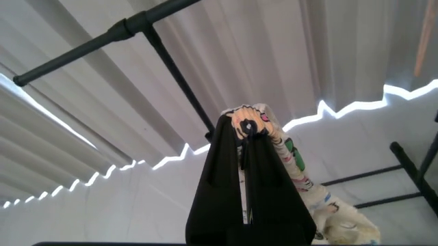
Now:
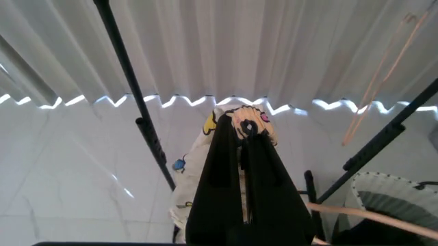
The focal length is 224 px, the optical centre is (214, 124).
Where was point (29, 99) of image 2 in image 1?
[114, 166]
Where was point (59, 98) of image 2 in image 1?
[134, 160]
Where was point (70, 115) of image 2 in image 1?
[146, 170]
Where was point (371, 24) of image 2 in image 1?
out of view
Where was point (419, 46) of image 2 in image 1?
out of view
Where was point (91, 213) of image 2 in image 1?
out of view
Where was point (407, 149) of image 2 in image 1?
out of view
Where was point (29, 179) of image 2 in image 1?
[130, 236]
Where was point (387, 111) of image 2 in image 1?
out of view
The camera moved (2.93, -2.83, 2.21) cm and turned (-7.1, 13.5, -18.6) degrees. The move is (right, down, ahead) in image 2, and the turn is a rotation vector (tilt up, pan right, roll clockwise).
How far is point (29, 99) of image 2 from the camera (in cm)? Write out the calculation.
Same point in image 1: (114, 166)
Lens distortion: small
Corrected for the turn = (114, 166) rotated by (7.1, -13.5, 18.6) degrees = (38, 94)
Parallax in x = 38 - 29 = 9 px, too small to triangulate
Estimated depth ~ 157.3 cm
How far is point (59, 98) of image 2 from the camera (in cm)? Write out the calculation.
Same point in image 1: (134, 160)
Lens distortion: small
Corrected for the turn = (134, 160) rotated by (7.1, -13.5, 18.6) degrees = (65, 95)
Parallax in x = 65 - 59 = 6 px, too small to triangulate
Estimated depth ~ 157.4 cm
